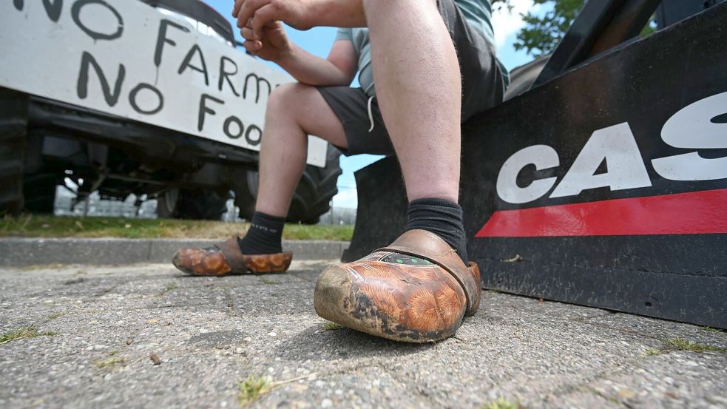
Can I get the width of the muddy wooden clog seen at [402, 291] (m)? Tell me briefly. Close to 0.134 m.
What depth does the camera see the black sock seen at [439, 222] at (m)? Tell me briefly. About 0.669 m from the camera.
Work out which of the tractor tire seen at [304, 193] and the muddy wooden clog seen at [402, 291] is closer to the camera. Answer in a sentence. The muddy wooden clog is nearer the lens.
